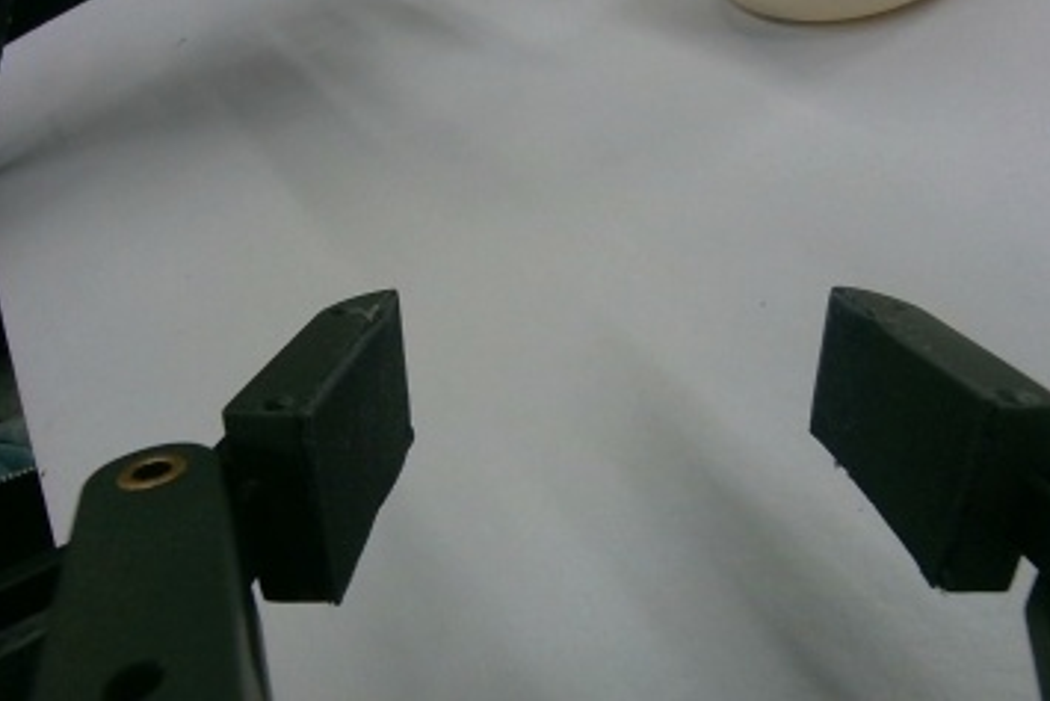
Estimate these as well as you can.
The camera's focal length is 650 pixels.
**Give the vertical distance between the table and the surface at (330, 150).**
0 millimeters

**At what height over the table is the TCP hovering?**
47 millimeters

